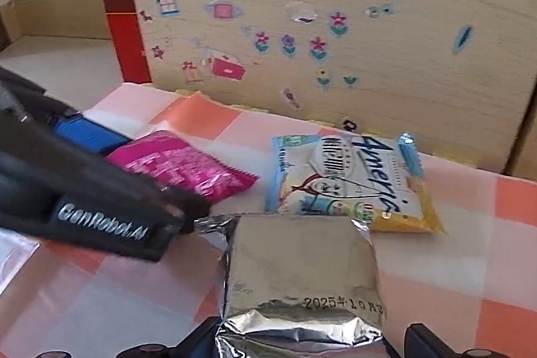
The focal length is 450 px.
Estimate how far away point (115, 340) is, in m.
0.17
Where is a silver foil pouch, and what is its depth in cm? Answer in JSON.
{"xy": [298, 296], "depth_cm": 12.5}
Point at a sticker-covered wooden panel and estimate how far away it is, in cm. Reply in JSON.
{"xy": [358, 11], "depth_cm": 21.9}
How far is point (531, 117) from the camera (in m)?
0.23
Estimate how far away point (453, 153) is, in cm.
26.1
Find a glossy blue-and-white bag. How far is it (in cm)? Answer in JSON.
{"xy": [352, 184], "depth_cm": 20.7}
